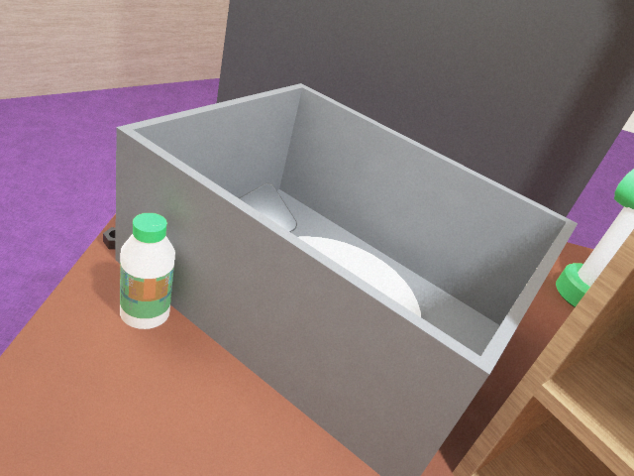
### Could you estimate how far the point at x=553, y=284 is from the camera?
773 millimeters

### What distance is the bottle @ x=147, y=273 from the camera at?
478 millimeters

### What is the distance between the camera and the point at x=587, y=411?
371 millimeters

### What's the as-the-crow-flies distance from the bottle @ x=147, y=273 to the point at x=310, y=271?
169 millimeters

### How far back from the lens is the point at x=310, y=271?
411 millimeters

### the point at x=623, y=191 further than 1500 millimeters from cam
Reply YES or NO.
NO

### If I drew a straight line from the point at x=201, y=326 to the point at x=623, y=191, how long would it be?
561 millimeters

